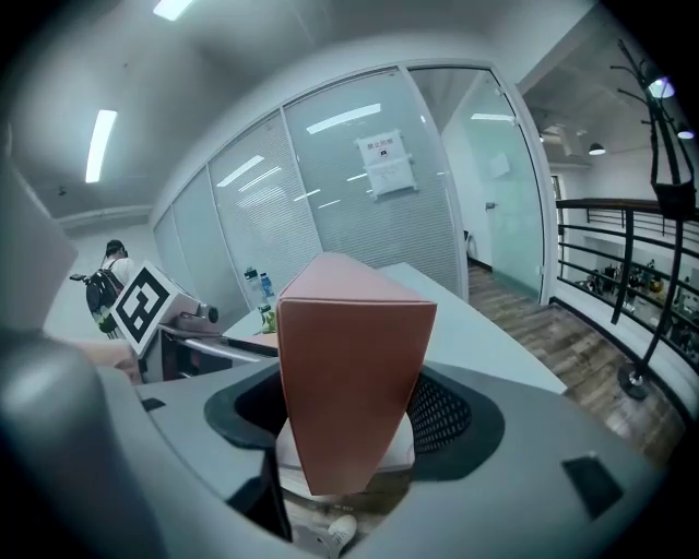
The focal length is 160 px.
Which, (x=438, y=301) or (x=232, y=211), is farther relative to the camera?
(x=232, y=211)

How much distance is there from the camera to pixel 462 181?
2.02 meters

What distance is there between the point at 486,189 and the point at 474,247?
1019mm

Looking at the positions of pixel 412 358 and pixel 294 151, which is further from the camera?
pixel 294 151

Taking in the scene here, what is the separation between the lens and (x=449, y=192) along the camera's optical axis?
3.406 ft

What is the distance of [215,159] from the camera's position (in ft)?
4.34

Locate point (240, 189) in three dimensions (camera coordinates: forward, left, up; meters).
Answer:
(1.369, 1.073, 0.888)

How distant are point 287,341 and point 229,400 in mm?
31

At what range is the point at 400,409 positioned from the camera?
7.1 centimetres

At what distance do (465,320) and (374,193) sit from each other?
1.11 metres

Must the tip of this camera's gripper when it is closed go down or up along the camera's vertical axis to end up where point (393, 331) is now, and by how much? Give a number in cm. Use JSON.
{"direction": "up", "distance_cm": 3.3}

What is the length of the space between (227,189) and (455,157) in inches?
121.98

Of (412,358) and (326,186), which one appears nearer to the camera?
(412,358)

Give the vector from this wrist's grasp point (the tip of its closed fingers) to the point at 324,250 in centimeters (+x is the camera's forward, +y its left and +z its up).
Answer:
(128.2, 18.8, 28.6)

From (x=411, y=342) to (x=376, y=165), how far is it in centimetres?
135.9

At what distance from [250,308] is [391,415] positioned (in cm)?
210.1

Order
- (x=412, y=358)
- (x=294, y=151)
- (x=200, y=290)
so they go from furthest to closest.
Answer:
(x=200, y=290) → (x=294, y=151) → (x=412, y=358)

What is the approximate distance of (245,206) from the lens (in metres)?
1.41

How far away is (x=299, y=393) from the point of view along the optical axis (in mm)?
64

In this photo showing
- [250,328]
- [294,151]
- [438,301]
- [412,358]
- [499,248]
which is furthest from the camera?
[499,248]

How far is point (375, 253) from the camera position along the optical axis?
131.5cm

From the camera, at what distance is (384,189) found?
1.14 meters

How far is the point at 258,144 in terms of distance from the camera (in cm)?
119.9

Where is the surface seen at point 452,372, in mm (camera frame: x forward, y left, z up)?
(59, -46, -42)

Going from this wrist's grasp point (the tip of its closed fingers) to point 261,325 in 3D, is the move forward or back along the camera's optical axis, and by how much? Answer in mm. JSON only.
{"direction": "forward", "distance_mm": 566}

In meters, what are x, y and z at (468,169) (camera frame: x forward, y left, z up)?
(1.761, -1.686, 1.517)

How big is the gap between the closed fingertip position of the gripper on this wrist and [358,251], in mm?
1262
